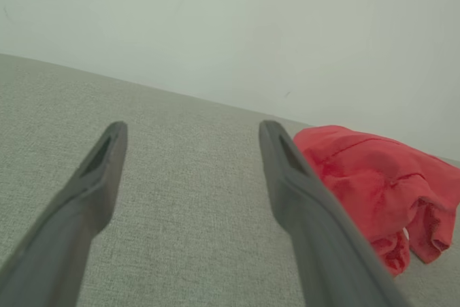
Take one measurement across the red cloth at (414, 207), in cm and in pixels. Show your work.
Real size ≈ 13.8 cm
Edges: (358, 132), (445, 249)
Size in the image = √((445 − 358)² + (249 − 132)²) = 146 px
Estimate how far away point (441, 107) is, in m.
0.75
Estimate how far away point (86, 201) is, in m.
0.08
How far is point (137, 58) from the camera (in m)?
0.69
